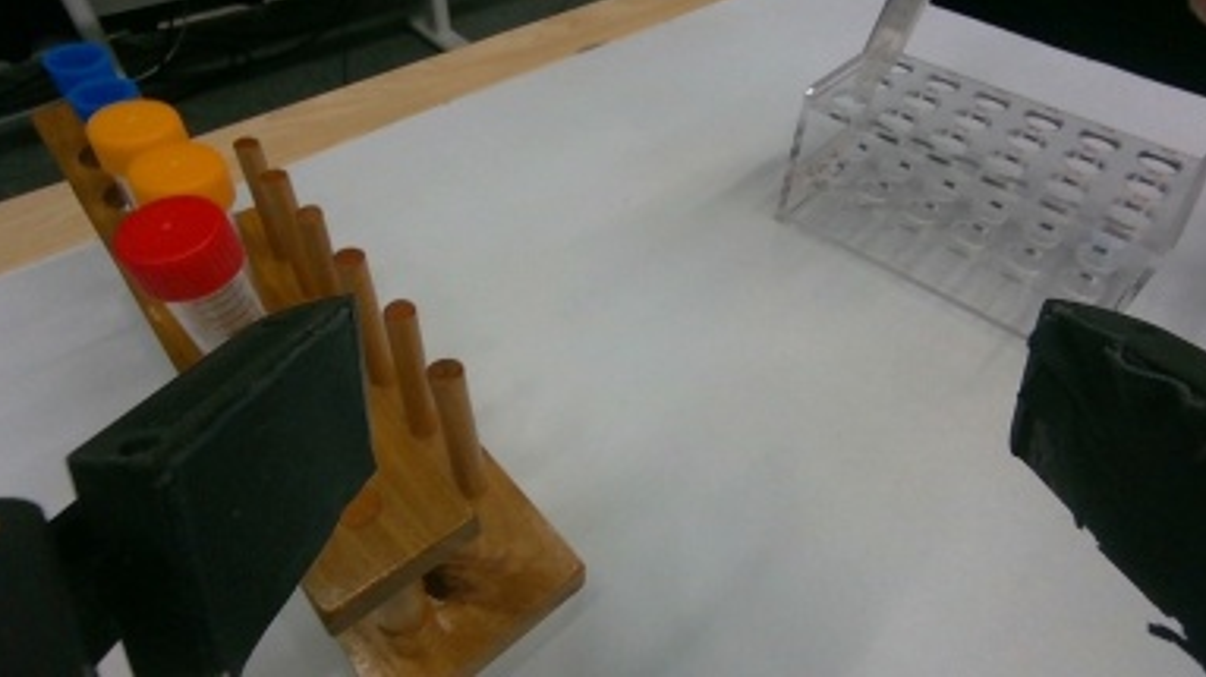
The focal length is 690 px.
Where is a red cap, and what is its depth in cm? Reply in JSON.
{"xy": [174, 244], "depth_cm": 13.1}
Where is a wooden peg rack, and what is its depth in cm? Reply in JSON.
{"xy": [480, 580], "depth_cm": 20.5}
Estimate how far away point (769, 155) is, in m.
0.404
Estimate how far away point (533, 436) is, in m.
0.260
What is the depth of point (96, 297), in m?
0.301
